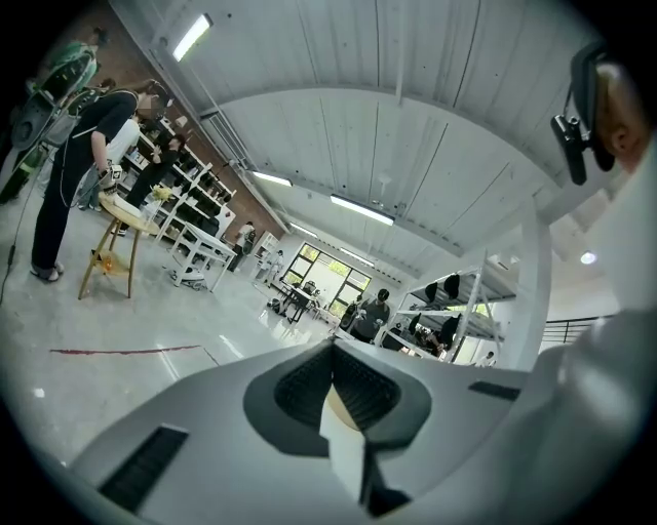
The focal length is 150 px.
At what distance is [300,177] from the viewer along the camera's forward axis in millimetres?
3161

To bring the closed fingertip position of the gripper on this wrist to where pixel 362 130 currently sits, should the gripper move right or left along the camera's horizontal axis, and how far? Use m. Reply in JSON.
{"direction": "right", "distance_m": 0.402}

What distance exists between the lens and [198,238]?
1.636 metres

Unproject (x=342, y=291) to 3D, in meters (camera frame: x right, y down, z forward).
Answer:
(0.409, 0.835, 4.620)

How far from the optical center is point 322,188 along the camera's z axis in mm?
3010

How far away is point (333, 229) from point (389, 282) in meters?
2.357

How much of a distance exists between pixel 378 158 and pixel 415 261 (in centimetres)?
281.5

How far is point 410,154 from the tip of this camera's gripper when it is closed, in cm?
212.1

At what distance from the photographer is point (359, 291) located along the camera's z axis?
4541mm

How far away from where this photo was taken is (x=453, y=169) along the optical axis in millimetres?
1286

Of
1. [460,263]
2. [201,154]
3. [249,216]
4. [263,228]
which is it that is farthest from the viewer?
[263,228]

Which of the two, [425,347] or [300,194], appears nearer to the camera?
[425,347]

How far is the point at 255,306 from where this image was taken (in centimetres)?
295.9

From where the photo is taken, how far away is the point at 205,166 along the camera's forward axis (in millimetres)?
2492

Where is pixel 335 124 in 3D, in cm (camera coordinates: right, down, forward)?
(8.2, -179.8, 158.7)

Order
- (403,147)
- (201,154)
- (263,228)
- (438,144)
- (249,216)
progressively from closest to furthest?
1. (438,144)
2. (403,147)
3. (201,154)
4. (249,216)
5. (263,228)

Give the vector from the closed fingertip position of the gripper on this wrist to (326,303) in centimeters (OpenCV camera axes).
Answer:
(-6.4, 111.9, 446.5)

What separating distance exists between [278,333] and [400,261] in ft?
11.684

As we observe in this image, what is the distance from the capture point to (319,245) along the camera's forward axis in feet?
16.244

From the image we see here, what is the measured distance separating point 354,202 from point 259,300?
9.726 feet

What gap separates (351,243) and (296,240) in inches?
73.57

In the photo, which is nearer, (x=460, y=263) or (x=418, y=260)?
(x=460, y=263)

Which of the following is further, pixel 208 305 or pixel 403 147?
pixel 208 305

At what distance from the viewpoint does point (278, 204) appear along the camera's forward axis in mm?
4931

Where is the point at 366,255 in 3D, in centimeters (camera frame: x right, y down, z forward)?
(114.1, -25.2, 454.2)

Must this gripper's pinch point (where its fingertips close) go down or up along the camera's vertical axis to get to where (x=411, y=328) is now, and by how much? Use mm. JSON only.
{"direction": "down", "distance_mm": 699}

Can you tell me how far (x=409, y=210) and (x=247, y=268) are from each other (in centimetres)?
476.5
